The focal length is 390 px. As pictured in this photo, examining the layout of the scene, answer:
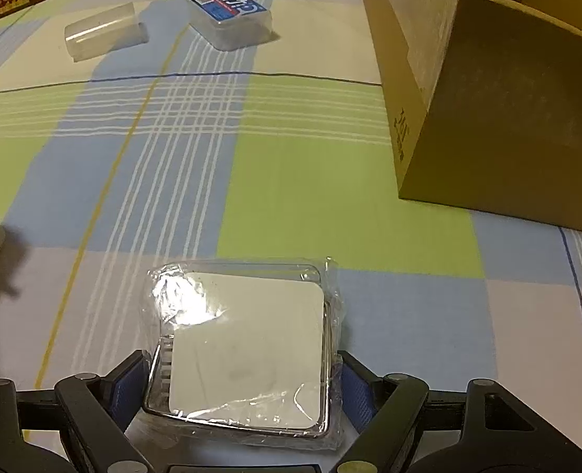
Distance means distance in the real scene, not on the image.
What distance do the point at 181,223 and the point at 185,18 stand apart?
272 millimetres

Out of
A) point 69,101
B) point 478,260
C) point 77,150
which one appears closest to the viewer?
point 478,260

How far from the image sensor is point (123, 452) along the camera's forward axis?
0.188 feet

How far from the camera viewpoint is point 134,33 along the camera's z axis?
32.3cm

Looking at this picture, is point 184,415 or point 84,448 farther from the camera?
point 184,415

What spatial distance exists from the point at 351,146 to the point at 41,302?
8.19 inches

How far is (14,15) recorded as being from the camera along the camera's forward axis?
403mm

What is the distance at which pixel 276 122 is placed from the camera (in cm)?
26.0

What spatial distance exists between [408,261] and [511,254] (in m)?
0.071

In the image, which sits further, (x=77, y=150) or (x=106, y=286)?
(x=77, y=150)

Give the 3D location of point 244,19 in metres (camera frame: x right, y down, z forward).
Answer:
(-0.035, -0.188, 0.302)

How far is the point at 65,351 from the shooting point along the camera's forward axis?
16.0 centimetres

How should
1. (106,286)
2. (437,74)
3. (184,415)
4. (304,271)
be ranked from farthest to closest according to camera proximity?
(106,286) > (437,74) > (304,271) > (184,415)

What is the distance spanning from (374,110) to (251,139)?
0.313ft

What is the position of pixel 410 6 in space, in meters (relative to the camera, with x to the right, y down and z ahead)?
(0.073, -0.134, 0.194)

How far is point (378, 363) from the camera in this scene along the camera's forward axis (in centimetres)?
17.0

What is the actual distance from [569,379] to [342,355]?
0.149 metres

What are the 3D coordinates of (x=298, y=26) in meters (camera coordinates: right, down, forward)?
(0.012, -0.207, 0.348)

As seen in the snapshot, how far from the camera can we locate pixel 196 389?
0.375 feet

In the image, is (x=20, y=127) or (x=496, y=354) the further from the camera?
(x=20, y=127)

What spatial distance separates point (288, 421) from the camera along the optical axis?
0.374 ft

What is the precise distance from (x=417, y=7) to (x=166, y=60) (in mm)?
219

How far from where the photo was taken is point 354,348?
173mm
